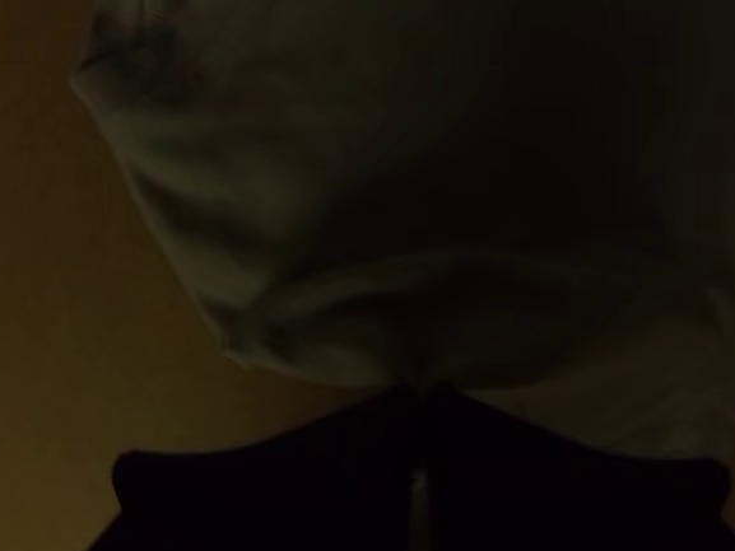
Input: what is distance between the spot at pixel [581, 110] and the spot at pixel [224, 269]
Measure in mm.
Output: ~130mm.
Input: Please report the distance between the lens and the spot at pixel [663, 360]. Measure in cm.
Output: ~12.4cm.
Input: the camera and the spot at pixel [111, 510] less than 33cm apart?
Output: Yes.
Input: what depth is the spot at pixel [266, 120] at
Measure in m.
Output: ~0.136m.
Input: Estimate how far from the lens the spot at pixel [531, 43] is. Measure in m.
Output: ~0.131m.
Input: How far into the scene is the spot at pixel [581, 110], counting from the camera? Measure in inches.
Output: ~5.3in.
